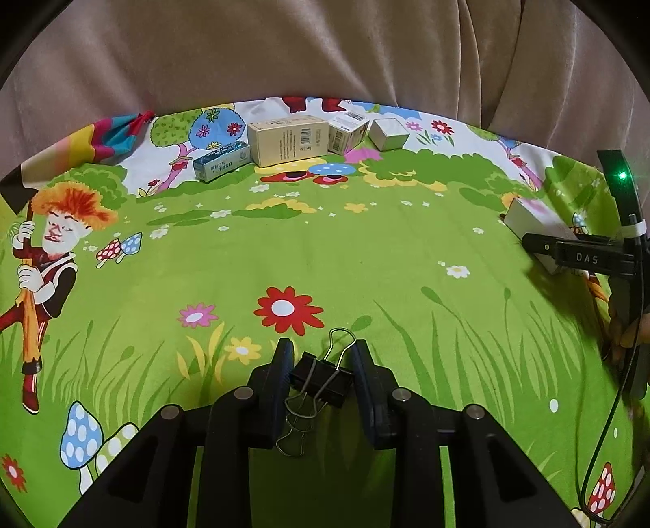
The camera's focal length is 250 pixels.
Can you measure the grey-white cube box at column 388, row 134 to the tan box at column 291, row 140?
139 millimetres
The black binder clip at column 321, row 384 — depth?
108 millimetres
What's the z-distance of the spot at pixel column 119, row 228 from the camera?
208 millimetres
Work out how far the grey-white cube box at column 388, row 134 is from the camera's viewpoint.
300 millimetres
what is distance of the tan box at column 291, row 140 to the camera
271 millimetres
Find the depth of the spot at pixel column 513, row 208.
203 millimetres
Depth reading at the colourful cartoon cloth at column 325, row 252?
180 millimetres
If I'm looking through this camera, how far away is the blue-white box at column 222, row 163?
258 millimetres
